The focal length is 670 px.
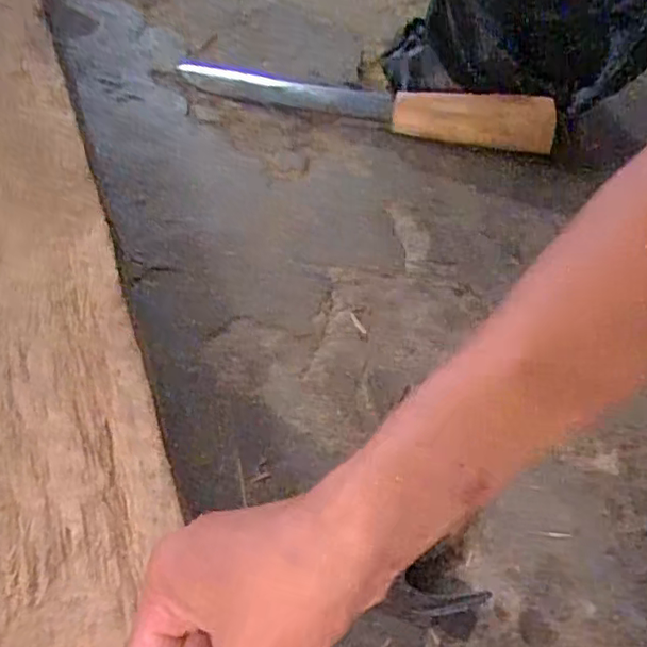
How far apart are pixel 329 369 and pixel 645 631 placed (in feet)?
0.758

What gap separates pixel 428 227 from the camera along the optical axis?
0.511 m

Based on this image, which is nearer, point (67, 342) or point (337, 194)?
point (67, 342)

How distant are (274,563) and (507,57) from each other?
0.577 m

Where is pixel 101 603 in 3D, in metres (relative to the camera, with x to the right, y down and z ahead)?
(-0.102, 0.129, 0.310)

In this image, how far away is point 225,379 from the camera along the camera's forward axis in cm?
43.5

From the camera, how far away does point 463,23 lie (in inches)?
24.07

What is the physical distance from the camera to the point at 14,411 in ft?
1.181

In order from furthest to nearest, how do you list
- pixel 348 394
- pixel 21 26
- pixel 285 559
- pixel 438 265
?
pixel 21 26, pixel 438 265, pixel 348 394, pixel 285 559

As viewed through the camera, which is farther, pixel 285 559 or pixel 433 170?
pixel 433 170

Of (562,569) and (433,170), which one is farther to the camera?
(433,170)

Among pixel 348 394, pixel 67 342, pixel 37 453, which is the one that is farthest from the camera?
pixel 348 394

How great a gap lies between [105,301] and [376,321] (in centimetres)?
17.9

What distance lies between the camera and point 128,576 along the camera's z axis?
0.318 m

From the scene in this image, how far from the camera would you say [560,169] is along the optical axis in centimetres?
55.1

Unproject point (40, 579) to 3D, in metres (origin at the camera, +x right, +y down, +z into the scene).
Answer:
(-0.133, 0.120, 0.316)

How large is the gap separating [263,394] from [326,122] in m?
0.259

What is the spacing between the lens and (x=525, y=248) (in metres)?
0.508

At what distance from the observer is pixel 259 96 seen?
58.7 centimetres

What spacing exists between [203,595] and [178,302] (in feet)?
0.818

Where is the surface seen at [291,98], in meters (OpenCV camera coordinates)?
(-0.028, -0.195, 0.582)

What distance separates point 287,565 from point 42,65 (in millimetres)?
441

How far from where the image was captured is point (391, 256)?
494 mm
